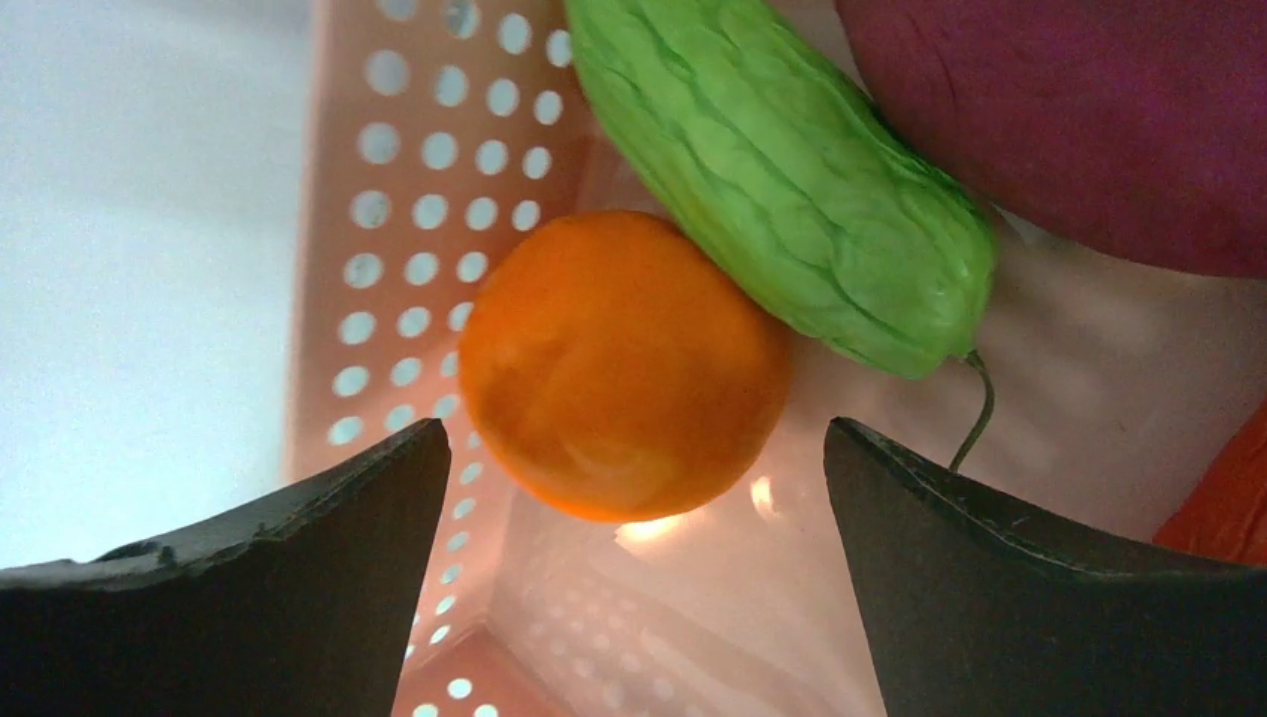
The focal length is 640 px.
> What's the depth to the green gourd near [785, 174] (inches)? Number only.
4.4
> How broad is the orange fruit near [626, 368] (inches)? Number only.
2.9
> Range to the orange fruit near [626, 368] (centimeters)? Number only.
13.0
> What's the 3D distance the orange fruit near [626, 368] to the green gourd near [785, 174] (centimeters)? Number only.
4.7
